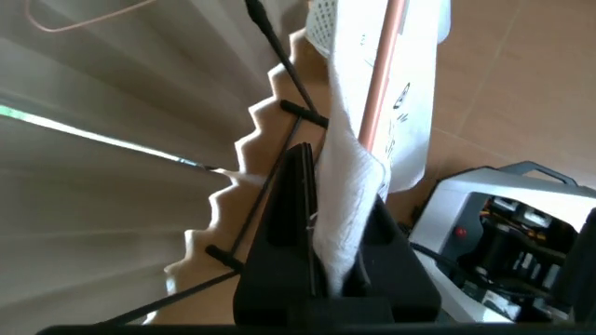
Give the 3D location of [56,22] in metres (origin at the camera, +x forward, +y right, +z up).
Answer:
(0.532, -0.421, 0.254)

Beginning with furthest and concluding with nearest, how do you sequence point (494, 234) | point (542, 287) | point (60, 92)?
1. point (494, 234)
2. point (542, 287)
3. point (60, 92)

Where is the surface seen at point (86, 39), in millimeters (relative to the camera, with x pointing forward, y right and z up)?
(588, -408, 248)

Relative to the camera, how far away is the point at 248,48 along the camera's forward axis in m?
1.17

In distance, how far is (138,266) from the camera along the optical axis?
3.604 feet

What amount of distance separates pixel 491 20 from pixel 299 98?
2.848 ft

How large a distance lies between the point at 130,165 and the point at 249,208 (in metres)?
0.63

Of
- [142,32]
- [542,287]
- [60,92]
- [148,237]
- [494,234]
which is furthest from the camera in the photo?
[148,237]

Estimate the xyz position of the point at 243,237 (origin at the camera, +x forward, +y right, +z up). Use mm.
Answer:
(1374, -235, -321)

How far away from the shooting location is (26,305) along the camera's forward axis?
75.6cm

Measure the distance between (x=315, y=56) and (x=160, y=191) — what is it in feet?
2.98

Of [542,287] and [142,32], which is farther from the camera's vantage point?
[542,287]

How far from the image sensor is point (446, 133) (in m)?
1.24

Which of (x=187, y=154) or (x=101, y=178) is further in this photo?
(x=187, y=154)

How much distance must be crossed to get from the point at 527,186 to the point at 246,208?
3.475ft

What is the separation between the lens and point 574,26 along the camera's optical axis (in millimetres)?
1180

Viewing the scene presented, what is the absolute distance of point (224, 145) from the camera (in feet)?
4.26

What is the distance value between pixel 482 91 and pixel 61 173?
1.44m

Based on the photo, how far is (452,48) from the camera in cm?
128.6

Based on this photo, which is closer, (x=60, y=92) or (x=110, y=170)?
(x=60, y=92)

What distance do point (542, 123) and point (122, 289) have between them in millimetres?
1706

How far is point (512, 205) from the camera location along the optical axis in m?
0.99

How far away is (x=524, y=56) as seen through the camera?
3.968 feet
